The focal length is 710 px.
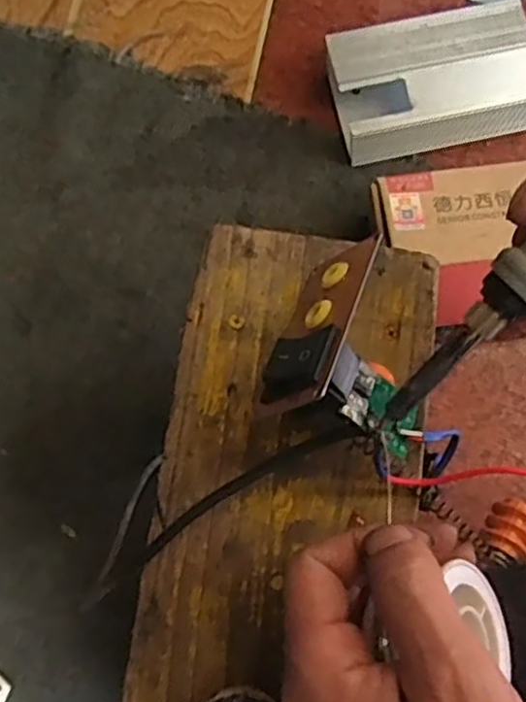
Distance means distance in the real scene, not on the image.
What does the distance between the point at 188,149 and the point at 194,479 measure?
1.075ft

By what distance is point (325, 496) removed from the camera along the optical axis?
0.291 meters

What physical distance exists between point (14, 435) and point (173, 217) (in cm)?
19.1

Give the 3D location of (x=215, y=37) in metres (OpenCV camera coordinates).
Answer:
(-0.033, -0.244, 0.584)

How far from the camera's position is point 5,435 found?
0.509 metres

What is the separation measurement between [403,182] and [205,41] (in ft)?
0.711

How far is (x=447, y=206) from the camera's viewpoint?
0.469m

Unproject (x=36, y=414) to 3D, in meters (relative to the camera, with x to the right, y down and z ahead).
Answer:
(-0.153, 0.046, 0.511)

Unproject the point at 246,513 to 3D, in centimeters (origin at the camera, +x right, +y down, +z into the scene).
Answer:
(-0.6, 6.8, 29.1)

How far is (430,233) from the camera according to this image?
0.463 m

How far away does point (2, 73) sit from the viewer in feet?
1.913

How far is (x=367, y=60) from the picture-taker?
518 mm

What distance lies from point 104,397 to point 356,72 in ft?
0.956

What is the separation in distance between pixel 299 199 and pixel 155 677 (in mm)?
362

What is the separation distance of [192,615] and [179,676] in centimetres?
2.3

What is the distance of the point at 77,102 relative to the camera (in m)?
0.574

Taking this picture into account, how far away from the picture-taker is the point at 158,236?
0.539 meters

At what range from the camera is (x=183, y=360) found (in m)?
0.313
